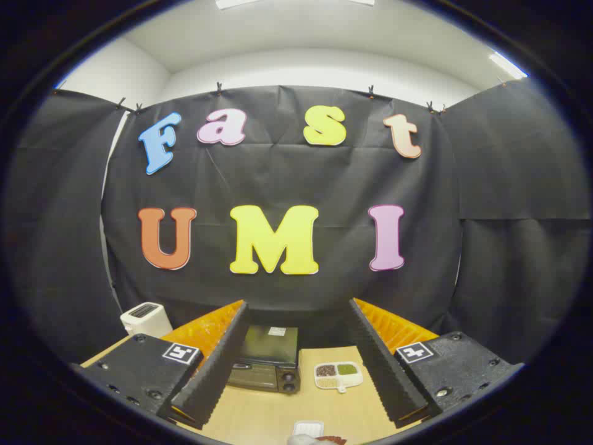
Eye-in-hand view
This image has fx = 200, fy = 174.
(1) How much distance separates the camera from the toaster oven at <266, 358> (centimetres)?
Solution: 38.1 centimetres.
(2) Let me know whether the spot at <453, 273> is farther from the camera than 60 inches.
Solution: No.
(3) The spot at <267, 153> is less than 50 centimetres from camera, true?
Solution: No.
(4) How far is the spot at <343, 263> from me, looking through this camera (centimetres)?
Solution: 74.2 centimetres.
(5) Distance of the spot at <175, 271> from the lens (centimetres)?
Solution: 72.2 centimetres.
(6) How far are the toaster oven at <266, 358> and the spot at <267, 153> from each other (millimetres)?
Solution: 829 millimetres.
